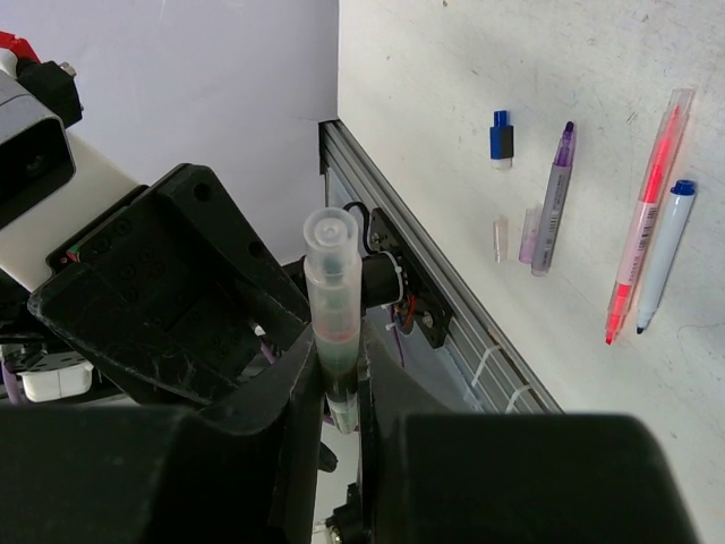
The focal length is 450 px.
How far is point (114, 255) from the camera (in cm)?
16.8
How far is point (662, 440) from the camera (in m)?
0.255
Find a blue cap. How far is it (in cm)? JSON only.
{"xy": [683, 187], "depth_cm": 20.5}
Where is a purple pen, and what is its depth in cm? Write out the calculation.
Position in the image: (560, 176)
Endpoints: (538, 274), (572, 123)
Size in the image = sqrt((572 - 538)^2 + (274 - 123)^2) = 155 px
Real size: about 10.2 cm
Depth = focal length * real size / size in the image = 450 * 10.2 / 155 = 29.6 cm
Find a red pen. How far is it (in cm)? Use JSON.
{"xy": [673, 124], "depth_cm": 20.3}
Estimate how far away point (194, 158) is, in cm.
68.1
